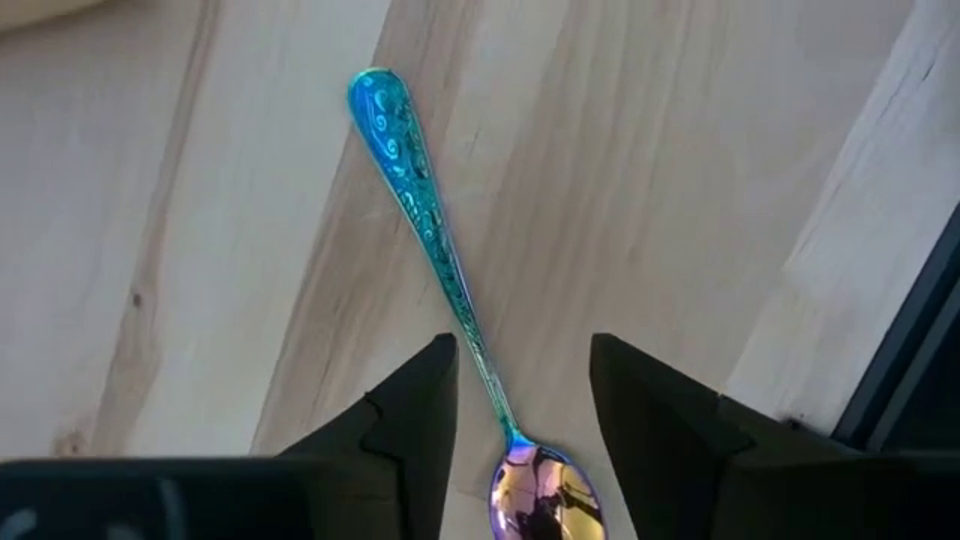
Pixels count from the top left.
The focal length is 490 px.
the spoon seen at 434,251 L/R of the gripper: left
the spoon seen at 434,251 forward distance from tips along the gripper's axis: 0.04 m
